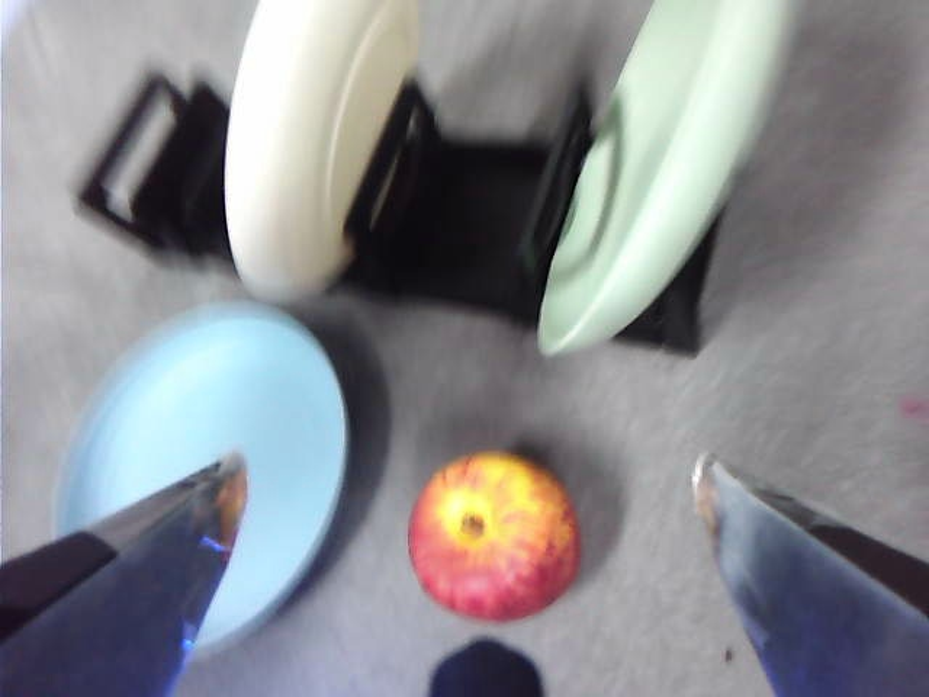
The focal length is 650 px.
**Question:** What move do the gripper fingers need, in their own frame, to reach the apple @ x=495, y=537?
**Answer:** The apple @ x=495, y=537 is 0.3 in right, 3.7 in down and 4.0 in forward.

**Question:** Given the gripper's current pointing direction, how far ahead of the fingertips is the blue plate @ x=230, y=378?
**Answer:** About 10.7 in along the axis.

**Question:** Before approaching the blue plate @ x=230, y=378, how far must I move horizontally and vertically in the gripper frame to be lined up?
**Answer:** To center the blue plate @ x=230, y=378 on the tool axis, the gripper moves 6.2 in left and 3.9 in down.

